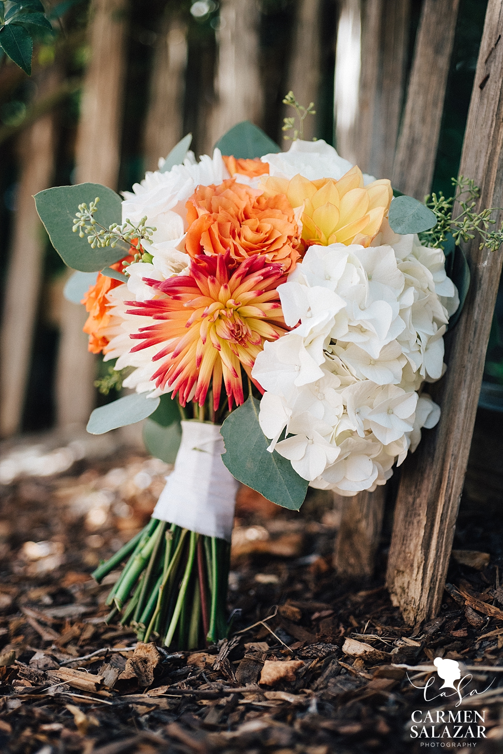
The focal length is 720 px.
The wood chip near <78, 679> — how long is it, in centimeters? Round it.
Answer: Somewhere around 4 centimeters.
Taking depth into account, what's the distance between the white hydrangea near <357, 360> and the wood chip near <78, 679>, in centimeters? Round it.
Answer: They're about 30 centimeters apart.
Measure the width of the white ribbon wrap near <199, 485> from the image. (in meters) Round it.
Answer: Probably around 0.06 meters.
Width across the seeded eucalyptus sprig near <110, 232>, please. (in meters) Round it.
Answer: Just about 0.04 meters.
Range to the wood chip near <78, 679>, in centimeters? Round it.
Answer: Around 51 centimeters.
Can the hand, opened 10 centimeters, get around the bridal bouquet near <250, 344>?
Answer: no
